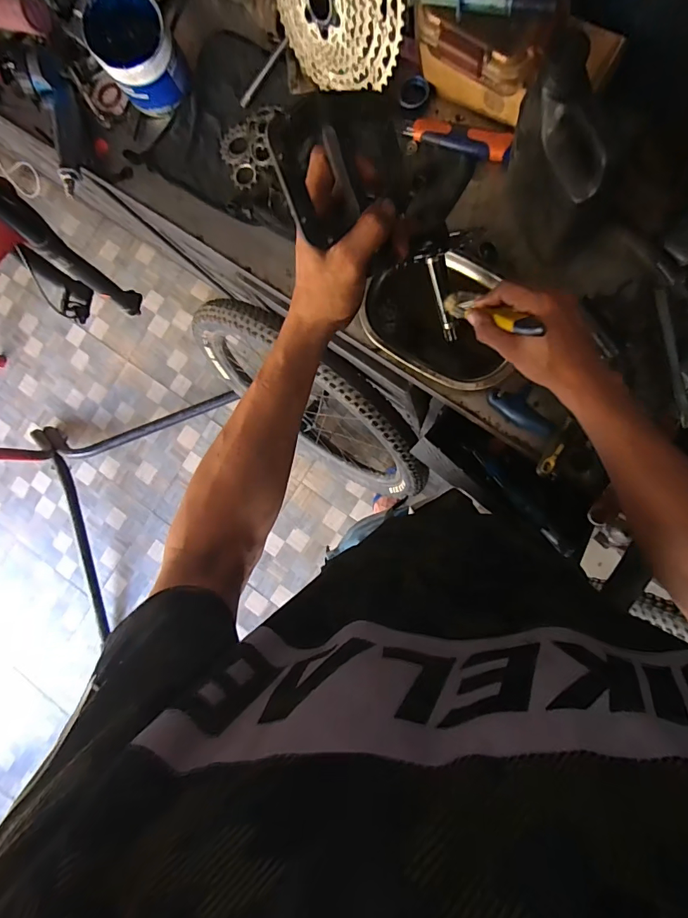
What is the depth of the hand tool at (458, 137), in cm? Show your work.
Edges: (402, 130), (510, 148)
Actual span across the view ≈ 14.0 cm
Span in the image = sqrt((510 - 402)^2 + (148 - 130)^2) = 109 px
Focal length ≈ 430 px
Distance from the camera = focal length * actual span / span in the image = 430 * 14.0 / 109 = 55.2 cm
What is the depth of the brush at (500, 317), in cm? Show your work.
Edges: (443, 301), (545, 328)
Actual span across the view ≈ 11.1 cm
Span in the image = sqrt((545 - 443)^2 + (328 - 301)^2) = 106 px
Distance from the camera = focal length * actual span / span in the image = 430 * 11.1 / 106 = 45.0 cm
